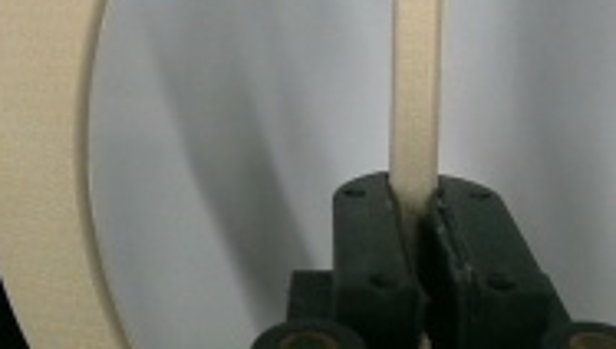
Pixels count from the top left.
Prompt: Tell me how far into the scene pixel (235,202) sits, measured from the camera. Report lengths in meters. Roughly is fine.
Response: 0.17 m

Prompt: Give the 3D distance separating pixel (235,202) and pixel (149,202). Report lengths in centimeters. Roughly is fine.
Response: 2 cm

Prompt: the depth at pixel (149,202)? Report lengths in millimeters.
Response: 170 mm

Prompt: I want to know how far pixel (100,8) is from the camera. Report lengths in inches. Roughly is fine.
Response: 3 in

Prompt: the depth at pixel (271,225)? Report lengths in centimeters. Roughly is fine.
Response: 17 cm

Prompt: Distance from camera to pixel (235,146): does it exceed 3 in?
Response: Yes

